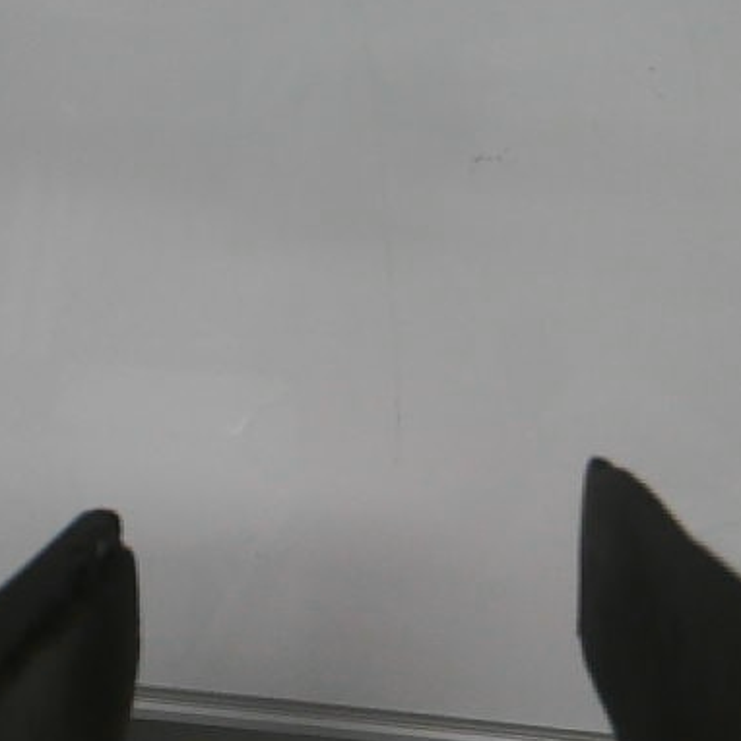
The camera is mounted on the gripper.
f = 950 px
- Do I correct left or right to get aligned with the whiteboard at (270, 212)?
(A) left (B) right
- A
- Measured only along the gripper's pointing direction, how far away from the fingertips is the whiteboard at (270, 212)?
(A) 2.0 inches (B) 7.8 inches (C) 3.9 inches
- B
